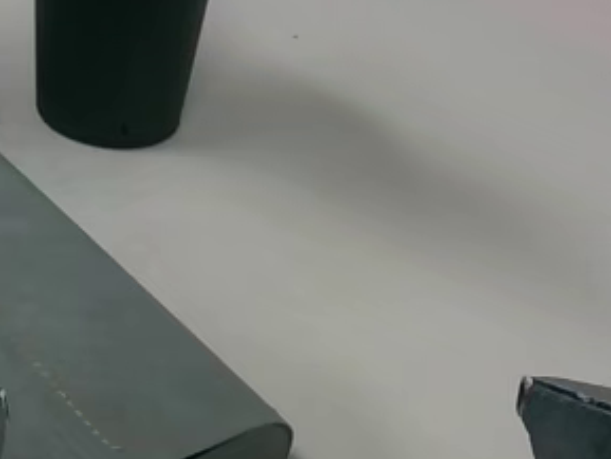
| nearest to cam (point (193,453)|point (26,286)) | Point (193,453) |
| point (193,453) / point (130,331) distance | 0.039 metres |
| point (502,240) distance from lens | 0.318 metres |
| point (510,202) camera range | 0.347 metres |
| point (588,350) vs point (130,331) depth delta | 0.087 metres |
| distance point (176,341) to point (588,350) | 0.145 metres |
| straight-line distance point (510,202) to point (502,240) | 0.034 metres |
